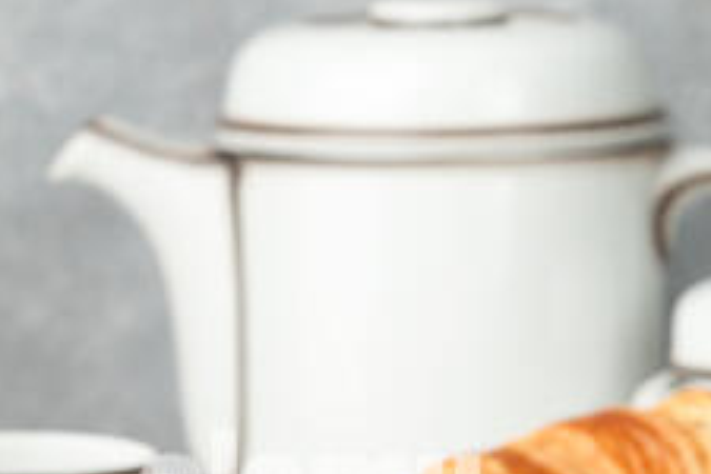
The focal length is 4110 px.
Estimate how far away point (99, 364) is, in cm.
118.0
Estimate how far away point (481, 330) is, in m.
1.048
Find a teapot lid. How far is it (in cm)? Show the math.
Pixel: (437, 83)
Edge pixels: (225, 90), (649, 77)
Size in pixels = sqrt((649 - 225)^2 + (90 - 77)^2) = 424 px
Real size: about 10.7 cm
Depth = focal length * real size / size in pixels = 4110 * 10.7 / 424 = 103.7 cm
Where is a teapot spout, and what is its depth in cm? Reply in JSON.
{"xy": [184, 263], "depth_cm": 107.6}
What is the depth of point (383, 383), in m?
1.050
